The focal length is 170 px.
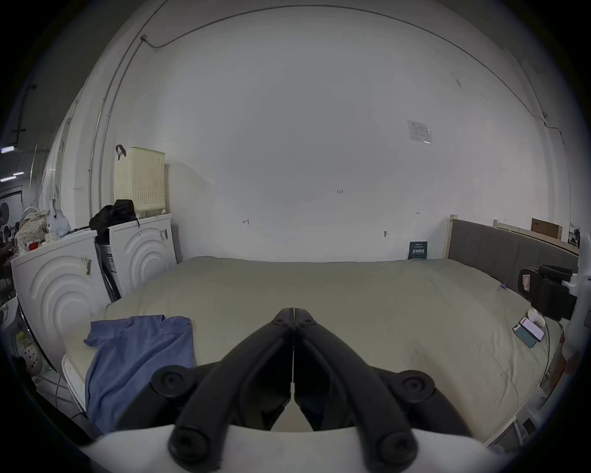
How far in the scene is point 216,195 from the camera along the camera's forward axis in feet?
3.740

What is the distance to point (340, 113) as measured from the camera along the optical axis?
971 millimetres

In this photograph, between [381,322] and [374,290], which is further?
[374,290]

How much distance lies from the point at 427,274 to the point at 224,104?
1768 mm

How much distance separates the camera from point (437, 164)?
3.205 feet

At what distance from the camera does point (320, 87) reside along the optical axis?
0.931m

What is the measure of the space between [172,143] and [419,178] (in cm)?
195.9

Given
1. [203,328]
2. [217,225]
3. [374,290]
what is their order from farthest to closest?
[217,225] > [374,290] > [203,328]

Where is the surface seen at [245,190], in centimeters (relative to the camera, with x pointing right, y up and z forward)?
(-34.1, 31.5, 112.1)

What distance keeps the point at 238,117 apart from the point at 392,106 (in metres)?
1.132

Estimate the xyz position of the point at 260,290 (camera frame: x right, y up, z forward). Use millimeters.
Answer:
(-158, -237, 744)

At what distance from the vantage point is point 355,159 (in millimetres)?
1033

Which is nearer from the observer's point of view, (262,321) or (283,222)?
(262,321)

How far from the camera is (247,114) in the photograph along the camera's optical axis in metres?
1.003

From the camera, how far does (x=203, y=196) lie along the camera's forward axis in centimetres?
114.7

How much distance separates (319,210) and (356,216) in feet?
0.830

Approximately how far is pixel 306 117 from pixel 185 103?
105.0cm

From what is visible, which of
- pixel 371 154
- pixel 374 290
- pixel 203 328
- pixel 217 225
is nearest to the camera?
pixel 203 328

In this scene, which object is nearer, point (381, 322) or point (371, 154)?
point (381, 322)

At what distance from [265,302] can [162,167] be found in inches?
49.78

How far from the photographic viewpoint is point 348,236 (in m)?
1.135

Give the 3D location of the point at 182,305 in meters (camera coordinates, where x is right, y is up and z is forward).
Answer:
(-0.455, -0.272, 0.572)

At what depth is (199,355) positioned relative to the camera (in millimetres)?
353
